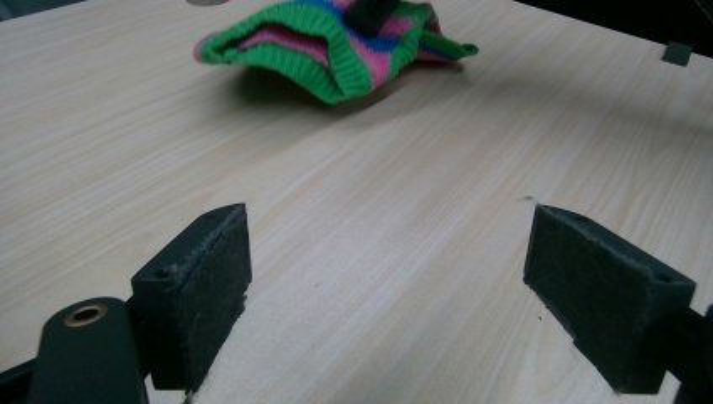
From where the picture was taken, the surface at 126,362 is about 51 mm away.
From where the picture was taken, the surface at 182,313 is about 65 mm away.
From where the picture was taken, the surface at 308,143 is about 249 mm away.
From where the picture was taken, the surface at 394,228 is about 203 mm away.
